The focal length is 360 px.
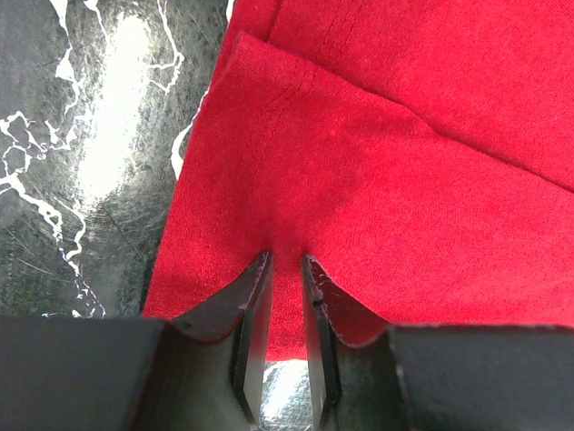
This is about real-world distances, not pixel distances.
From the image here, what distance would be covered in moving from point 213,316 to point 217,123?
0.07 meters

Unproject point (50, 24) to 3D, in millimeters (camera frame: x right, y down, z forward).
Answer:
(-69, -56, 104)

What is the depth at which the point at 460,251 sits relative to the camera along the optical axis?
0.516ft

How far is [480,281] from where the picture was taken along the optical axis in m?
0.17

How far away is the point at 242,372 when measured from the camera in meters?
0.08

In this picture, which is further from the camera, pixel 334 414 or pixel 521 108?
pixel 521 108

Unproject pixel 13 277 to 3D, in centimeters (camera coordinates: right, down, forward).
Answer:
(-10.7, 2.4, 13.7)

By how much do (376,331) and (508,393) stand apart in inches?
1.69

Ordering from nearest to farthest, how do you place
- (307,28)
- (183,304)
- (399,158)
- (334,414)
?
1. (334,414)
2. (307,28)
3. (399,158)
4. (183,304)

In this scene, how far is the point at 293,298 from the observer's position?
161 millimetres

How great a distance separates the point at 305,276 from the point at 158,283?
0.06 metres

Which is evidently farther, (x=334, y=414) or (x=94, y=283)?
(x=94, y=283)

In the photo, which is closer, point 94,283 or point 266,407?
point 94,283

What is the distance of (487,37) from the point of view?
0.12 meters

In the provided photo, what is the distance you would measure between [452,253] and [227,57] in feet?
0.40

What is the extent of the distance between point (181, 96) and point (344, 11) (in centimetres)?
6.0

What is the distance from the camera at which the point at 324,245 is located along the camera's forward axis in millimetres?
148

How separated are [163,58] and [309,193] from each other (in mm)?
68

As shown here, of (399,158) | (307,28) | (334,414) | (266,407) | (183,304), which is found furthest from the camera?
(266,407)

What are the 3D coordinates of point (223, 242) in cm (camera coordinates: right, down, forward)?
(-2.5, 1.1, 14.2)

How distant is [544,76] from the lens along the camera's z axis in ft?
0.43

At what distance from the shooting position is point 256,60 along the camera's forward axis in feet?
0.35

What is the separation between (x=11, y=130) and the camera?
11.4 centimetres
